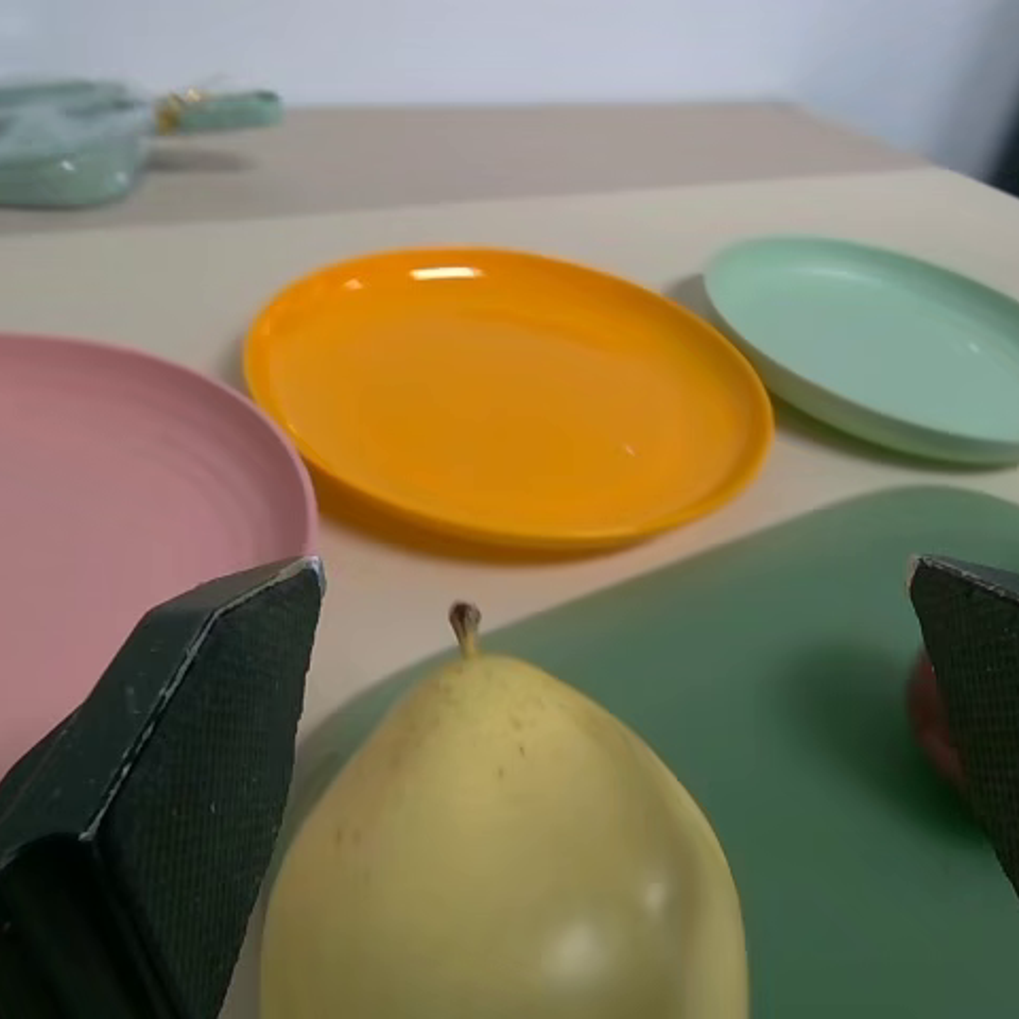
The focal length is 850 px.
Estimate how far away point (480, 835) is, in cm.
11.1
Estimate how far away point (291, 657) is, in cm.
9.1
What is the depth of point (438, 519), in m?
0.252
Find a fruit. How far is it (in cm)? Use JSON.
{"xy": [506, 858], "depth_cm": 10.9}
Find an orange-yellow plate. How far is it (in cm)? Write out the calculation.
Location: (510, 398)
Opposite edges: (247, 354), (768, 441)
Apparent size = sqrt((768 - 247)^2 + (441 - 354)^2) = 528 px
Real size: about 19.1 cm
Distance = focal length * real size / apparent size = 850 * 19.1 / 528 = 30.7 cm
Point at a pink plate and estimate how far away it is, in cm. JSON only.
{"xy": [58, 487], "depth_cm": 24.8}
